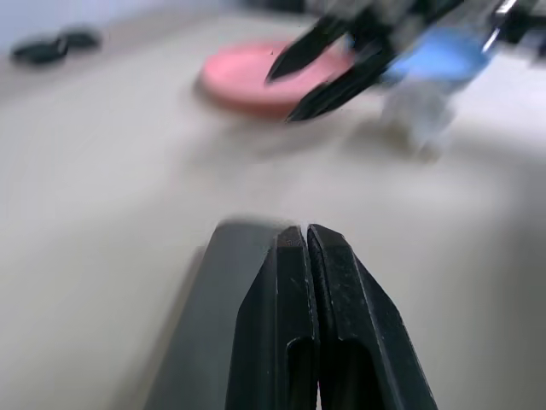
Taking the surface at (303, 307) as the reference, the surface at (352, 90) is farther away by 19 cm.
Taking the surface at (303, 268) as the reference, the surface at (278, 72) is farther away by 21 cm.
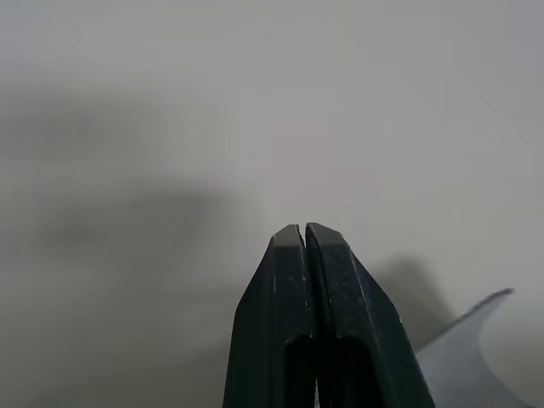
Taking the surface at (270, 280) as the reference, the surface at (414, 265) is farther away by 10 cm.
